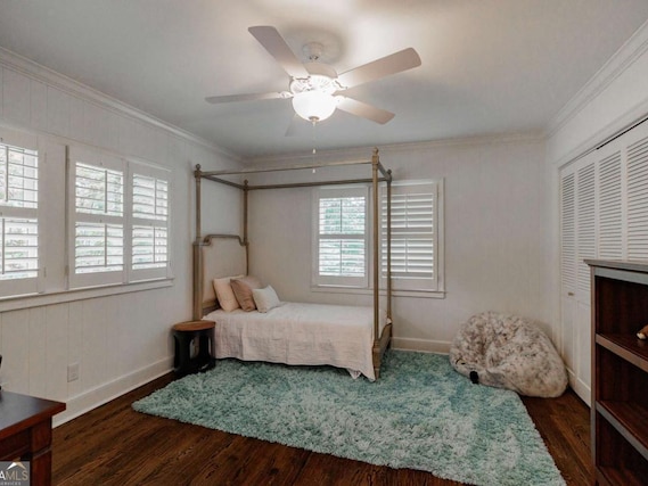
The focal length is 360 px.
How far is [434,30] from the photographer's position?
6.66 ft

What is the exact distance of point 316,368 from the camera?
3.70 metres

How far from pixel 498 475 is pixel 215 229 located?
3.55m

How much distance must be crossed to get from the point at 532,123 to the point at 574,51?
1.43 meters

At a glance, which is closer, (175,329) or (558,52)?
(558,52)

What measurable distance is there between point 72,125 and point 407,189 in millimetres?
3326

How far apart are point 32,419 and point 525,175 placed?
4.37 metres

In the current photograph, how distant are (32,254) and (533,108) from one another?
407 centimetres

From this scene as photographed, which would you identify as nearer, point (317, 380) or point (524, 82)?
point (524, 82)

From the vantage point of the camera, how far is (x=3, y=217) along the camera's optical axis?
2234 millimetres

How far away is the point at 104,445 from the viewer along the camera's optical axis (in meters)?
2.33

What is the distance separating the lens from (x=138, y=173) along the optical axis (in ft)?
10.6

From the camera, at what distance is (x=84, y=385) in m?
2.79

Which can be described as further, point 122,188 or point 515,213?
point 515,213

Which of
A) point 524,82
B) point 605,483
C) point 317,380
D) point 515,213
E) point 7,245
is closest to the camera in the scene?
point 605,483

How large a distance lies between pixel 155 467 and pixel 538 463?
7.38 ft

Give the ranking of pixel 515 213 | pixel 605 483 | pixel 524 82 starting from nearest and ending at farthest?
pixel 605 483, pixel 524 82, pixel 515 213

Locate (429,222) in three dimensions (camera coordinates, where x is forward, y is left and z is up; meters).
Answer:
(4.26, -1.24, 0.24)

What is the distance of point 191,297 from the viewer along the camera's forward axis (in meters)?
3.95

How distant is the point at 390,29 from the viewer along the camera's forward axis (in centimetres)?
201

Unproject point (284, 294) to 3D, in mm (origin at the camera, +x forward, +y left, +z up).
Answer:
(4855, 535, -686)

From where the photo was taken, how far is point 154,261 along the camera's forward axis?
342 centimetres

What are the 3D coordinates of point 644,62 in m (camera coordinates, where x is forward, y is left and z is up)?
(2.12, -1.85, 1.05)
